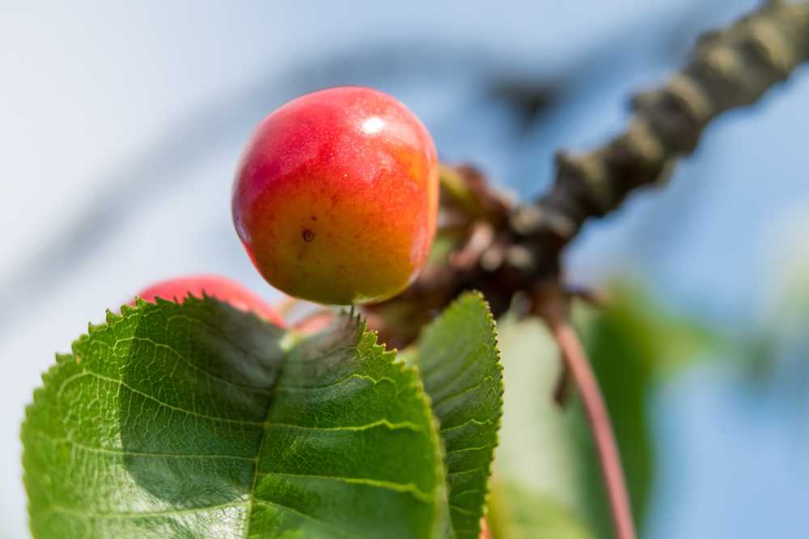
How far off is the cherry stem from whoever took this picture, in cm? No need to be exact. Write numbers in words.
Sixteen centimetres.
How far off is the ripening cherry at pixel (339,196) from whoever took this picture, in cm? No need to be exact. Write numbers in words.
Thirteen centimetres.
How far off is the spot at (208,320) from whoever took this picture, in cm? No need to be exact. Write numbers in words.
Fourteen centimetres.
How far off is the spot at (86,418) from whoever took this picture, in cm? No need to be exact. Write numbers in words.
Twelve centimetres.
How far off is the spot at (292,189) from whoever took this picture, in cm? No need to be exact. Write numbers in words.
Thirteen centimetres.
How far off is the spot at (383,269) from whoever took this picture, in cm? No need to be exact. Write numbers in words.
Thirteen centimetres.
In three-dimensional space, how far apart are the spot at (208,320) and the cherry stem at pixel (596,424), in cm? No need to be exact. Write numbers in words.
Five centimetres.
